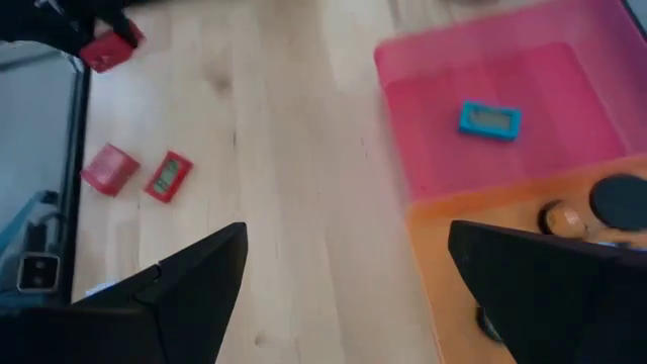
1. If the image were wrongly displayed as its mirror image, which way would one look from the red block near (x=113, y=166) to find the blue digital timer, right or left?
left
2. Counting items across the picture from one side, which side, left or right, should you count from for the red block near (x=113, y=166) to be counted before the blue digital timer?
left
